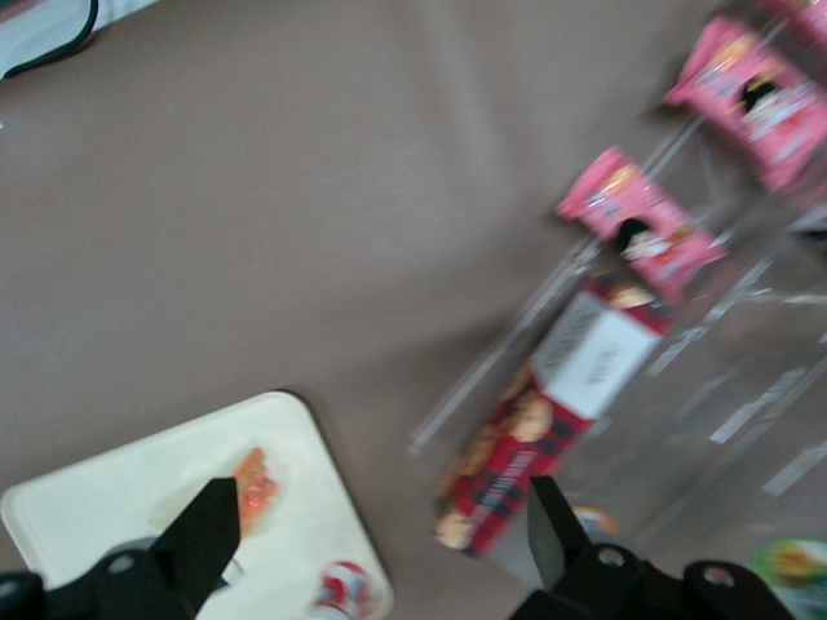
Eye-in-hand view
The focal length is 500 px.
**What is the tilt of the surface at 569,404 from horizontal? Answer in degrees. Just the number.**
1

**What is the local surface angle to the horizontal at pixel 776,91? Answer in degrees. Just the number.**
1

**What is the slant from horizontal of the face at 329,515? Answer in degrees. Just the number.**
0

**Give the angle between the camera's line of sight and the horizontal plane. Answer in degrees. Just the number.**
78

